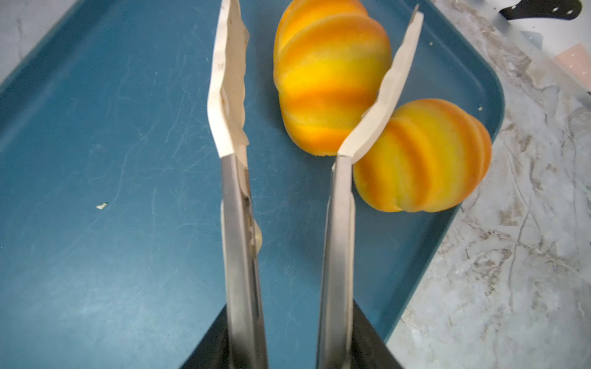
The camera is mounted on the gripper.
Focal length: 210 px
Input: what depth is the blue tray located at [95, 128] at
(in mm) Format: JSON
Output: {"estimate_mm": 123}
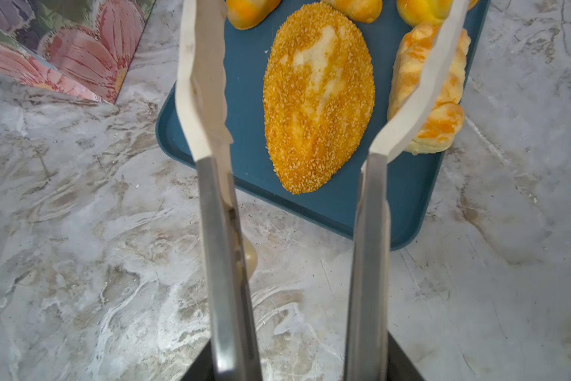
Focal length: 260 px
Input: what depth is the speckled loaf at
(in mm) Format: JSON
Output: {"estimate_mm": 199}
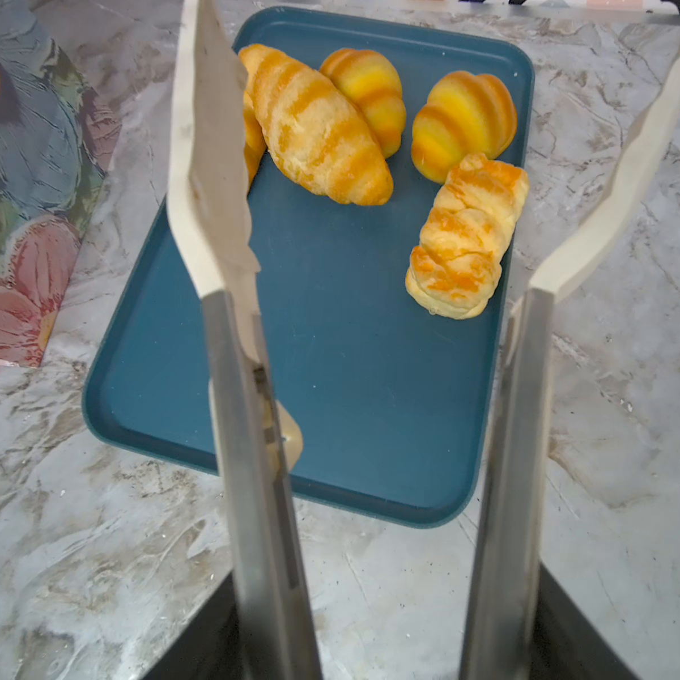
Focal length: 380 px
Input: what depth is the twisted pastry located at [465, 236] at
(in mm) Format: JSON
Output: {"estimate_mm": 242}
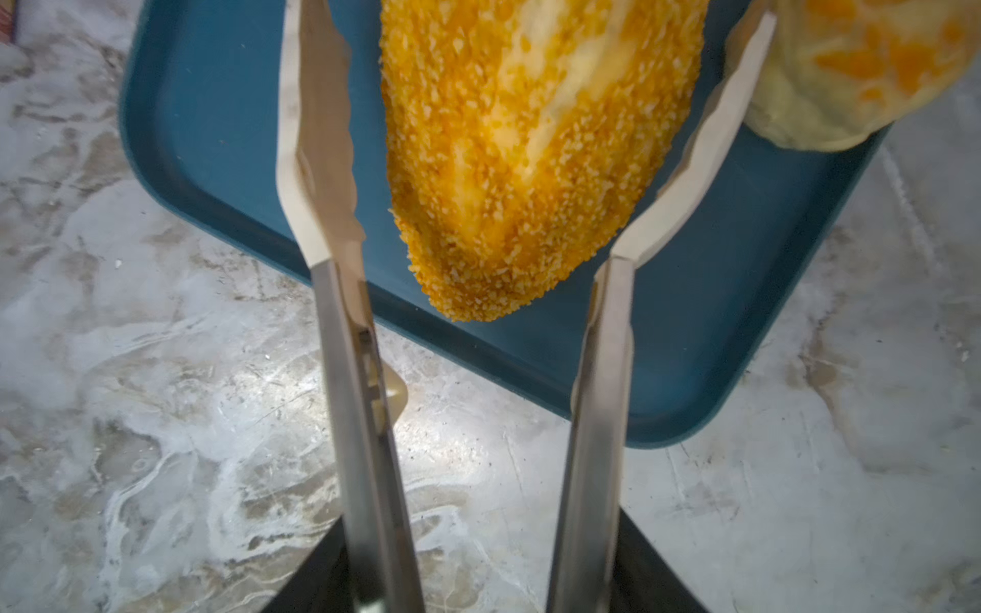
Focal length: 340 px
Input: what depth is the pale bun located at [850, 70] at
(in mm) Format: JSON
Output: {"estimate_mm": 96}
